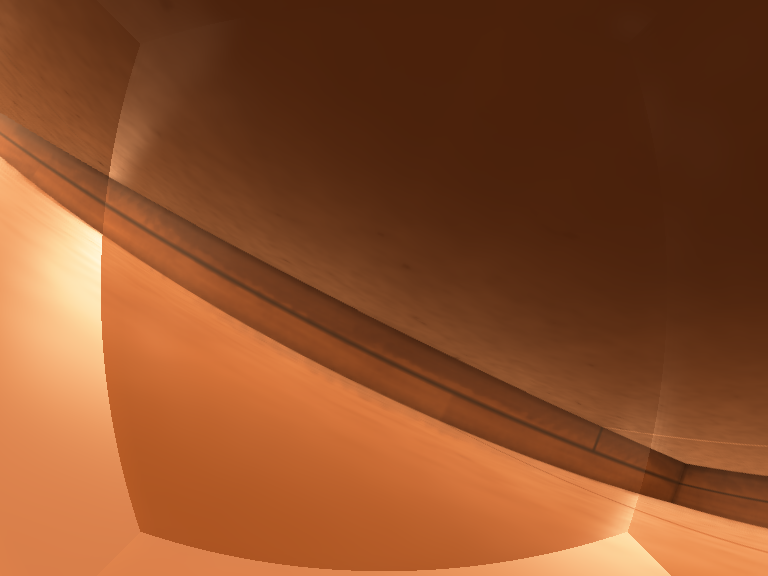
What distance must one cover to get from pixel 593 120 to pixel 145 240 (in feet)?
4.255

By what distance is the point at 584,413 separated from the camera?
101.6 centimetres

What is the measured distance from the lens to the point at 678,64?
105 millimetres

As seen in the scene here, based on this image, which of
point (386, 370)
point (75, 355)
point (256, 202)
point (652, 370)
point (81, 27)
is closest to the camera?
point (75, 355)

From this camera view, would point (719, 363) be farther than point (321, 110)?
Yes

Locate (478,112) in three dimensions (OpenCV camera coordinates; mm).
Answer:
(61, -114, 209)

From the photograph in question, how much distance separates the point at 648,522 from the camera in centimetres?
18.2

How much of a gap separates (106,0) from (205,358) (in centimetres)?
37.9

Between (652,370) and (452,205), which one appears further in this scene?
(652,370)

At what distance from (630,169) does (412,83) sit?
152 mm

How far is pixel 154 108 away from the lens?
394 millimetres

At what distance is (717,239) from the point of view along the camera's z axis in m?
0.177

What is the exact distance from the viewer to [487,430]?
1.068 m

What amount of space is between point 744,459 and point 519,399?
2.776 feet

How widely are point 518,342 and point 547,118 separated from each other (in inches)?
20.37

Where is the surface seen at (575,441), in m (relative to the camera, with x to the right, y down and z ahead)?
(0.691, 0.554, 1.094)

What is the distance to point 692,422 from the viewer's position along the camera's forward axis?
563 mm

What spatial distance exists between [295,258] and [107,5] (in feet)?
2.221

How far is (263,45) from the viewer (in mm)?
223

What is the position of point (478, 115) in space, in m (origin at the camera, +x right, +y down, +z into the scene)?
(0.062, -0.113, 0.212)

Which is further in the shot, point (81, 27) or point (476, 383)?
point (476, 383)

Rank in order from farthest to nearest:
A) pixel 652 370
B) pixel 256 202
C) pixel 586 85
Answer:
1. pixel 256 202
2. pixel 652 370
3. pixel 586 85

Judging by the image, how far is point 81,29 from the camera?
0.816ft
